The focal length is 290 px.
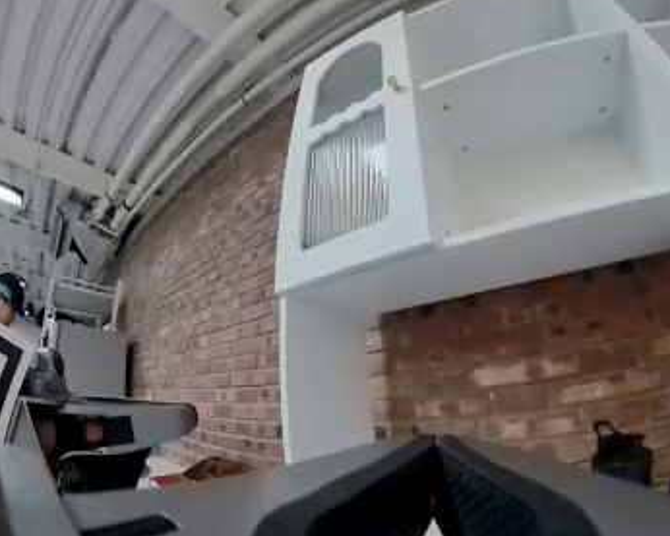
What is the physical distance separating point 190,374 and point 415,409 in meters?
1.15

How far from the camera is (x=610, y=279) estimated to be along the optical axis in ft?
1.31

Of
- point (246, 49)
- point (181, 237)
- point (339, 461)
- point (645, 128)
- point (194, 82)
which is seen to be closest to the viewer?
point (339, 461)

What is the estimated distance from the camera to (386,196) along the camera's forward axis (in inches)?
16.50

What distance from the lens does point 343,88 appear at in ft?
2.00

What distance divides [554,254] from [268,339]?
0.91 metres

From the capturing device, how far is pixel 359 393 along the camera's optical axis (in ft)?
1.94

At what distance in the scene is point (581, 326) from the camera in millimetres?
419

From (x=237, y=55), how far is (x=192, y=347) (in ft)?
4.75

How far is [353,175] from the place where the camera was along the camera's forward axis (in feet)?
1.59

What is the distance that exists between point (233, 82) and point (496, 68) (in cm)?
145.9

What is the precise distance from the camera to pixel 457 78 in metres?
0.43

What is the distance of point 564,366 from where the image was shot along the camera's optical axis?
0.42 meters

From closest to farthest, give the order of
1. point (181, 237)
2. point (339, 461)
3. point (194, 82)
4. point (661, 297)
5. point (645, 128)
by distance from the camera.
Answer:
1. point (339, 461)
2. point (645, 128)
3. point (661, 297)
4. point (194, 82)
5. point (181, 237)

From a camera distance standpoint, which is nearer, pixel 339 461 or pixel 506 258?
pixel 339 461

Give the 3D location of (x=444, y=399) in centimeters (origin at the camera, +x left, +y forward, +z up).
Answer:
(-22.6, 56.9, -29.1)

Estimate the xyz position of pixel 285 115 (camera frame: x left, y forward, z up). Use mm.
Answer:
(280, 1476, 770)

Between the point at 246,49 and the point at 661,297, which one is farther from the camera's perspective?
the point at 246,49

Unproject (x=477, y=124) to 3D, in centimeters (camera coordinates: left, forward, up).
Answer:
(-26.5, 50.9, 29.6)

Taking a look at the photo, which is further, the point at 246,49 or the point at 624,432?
the point at 246,49

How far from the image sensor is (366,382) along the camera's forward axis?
62.2 cm

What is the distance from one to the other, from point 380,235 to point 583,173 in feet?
1.49

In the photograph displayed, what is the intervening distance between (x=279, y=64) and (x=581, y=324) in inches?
65.41
